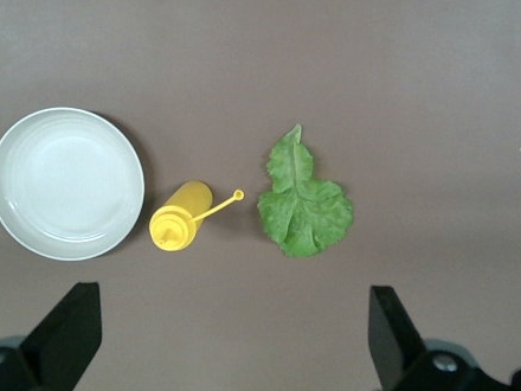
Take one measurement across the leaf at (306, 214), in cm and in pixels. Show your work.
True size ≈ 13.9 cm
Edges: (269, 159), (327, 246)
Apparent size = √((327 − 269)² + (246 − 159)²) = 105 px
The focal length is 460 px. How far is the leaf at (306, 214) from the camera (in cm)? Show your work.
Depth = focal length × true size ÷ apparent size = 460 × 13.9 ÷ 105 = 60.9 cm
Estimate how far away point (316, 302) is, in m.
0.621
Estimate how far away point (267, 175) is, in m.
0.605
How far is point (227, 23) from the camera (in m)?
0.585
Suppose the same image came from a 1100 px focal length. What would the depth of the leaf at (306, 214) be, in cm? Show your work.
Depth = focal length × true size ÷ apparent size = 1100 × 13.9 ÷ 105 = 145.6 cm
